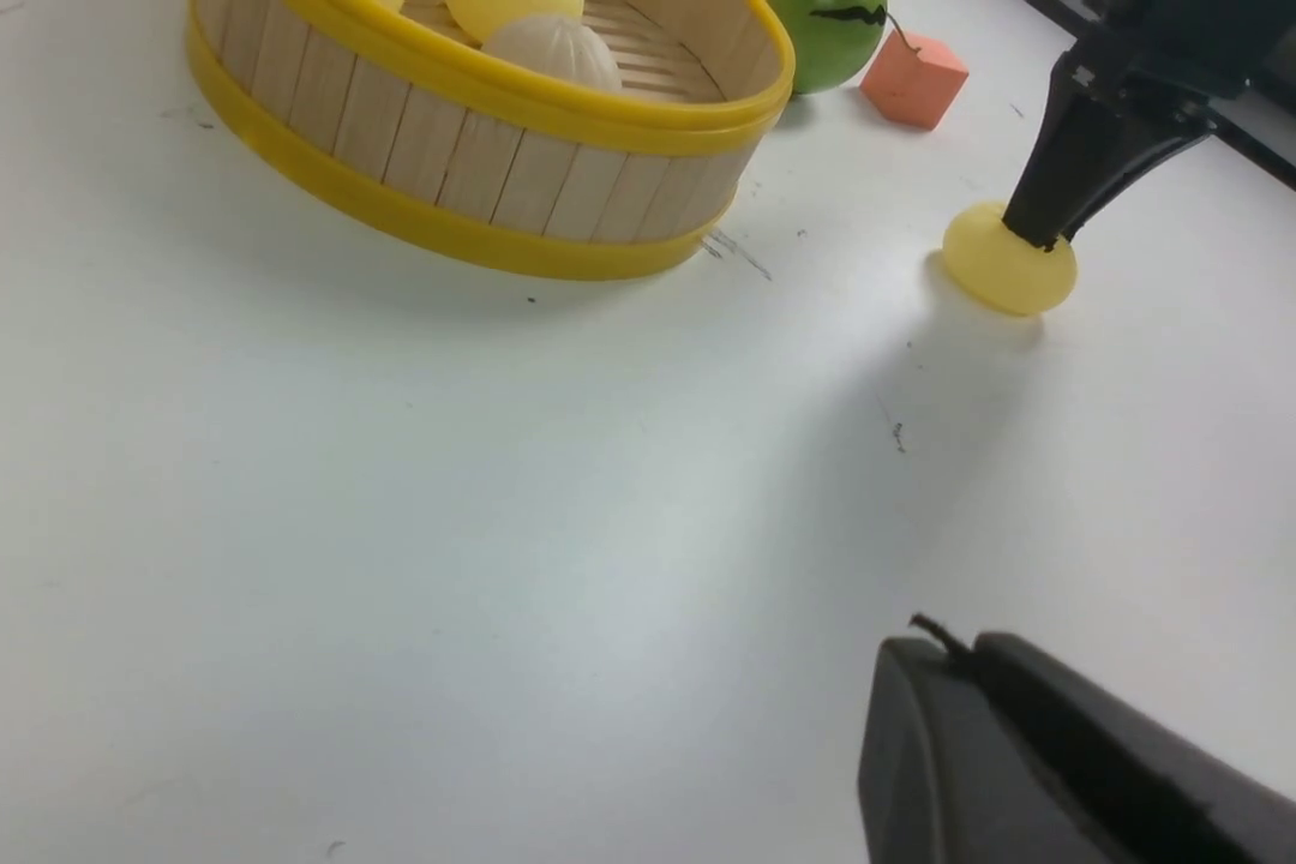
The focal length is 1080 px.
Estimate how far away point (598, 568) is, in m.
0.293
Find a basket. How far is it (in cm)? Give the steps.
Position in the image: (562, 181)
Edges: (244, 139), (760, 139)
Span in pixels = 760 - 244 = 516 px
Physical span ≈ 18.1 cm
Depth = focal length * physical span / span in pixels = 1080 * 18.1 / 516 = 37.9 cm
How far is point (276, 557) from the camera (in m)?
0.257
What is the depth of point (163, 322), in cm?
29.8
